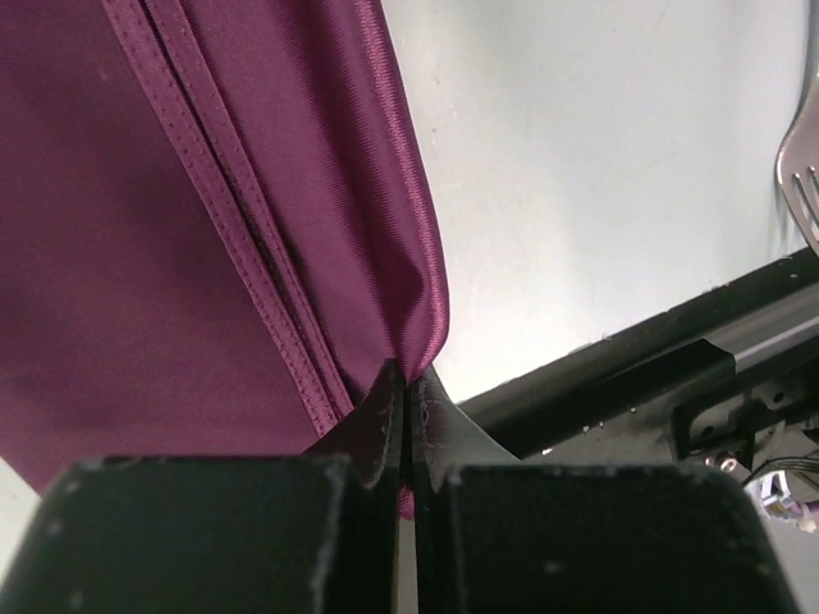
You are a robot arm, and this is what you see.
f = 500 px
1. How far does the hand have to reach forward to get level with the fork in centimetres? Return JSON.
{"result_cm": 8.0}
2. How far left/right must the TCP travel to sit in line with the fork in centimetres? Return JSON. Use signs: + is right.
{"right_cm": 14.9}
